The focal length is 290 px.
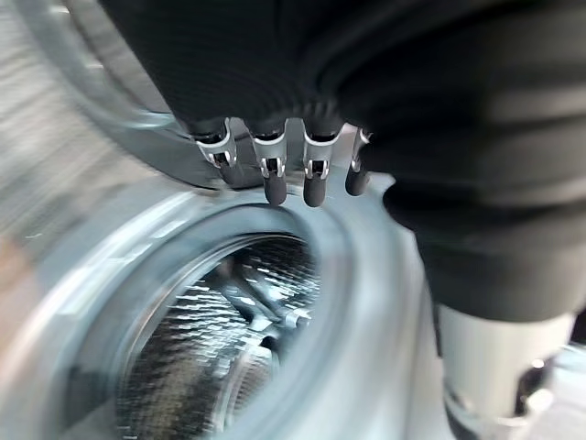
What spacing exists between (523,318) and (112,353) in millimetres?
428

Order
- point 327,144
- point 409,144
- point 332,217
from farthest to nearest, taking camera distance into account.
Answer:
point 332,217, point 327,144, point 409,144

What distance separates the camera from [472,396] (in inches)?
3.07

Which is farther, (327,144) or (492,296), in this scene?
(327,144)

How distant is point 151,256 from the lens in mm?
428

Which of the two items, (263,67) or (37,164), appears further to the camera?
(37,164)

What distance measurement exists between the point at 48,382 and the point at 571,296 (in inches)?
16.23

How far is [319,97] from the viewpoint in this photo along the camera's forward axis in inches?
2.76

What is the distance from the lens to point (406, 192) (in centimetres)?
6.5

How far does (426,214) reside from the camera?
6.0 cm

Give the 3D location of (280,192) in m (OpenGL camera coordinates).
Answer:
(-0.014, 0.031, -0.206)

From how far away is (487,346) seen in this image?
0.069 metres

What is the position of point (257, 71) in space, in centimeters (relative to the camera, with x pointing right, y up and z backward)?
(-1.0, 3.8, -6.7)

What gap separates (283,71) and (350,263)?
0.641ft

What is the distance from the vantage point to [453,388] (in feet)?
0.271

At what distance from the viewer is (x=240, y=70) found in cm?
6.7

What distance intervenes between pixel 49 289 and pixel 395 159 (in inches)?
19.18
